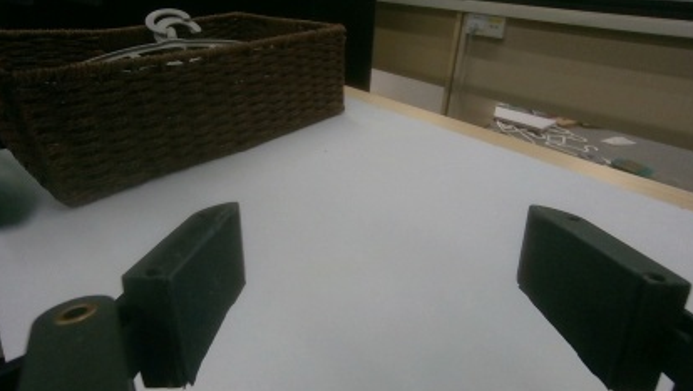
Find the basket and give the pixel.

(176, 97)

